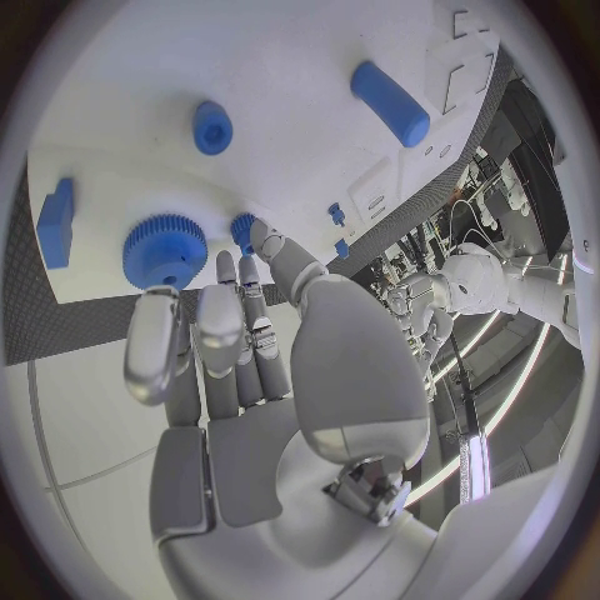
camera depth of the blue gear at (x=165, y=250) (metres) = 0.084
the blue gear at (x=165, y=250) to the surface at (x=288, y=164) dist (metres) = 0.090
larger camera distance the surface at (x=211, y=174) or the surface at (x=288, y=164) = surface at (x=288, y=164)
camera-to-surface at (x=251, y=215) distance (metres) = 0.124
